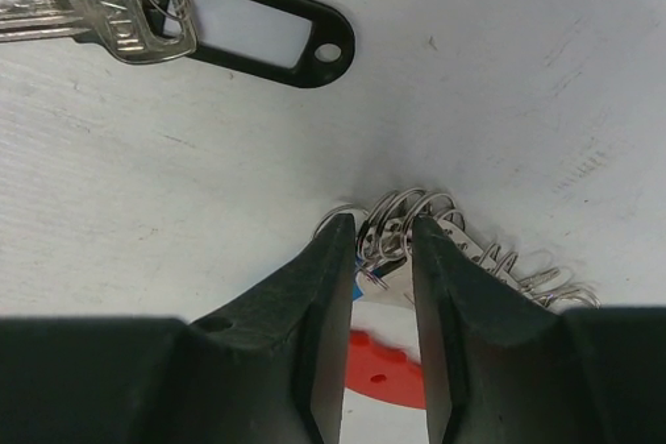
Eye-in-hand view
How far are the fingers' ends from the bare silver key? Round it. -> 9 centimetres.
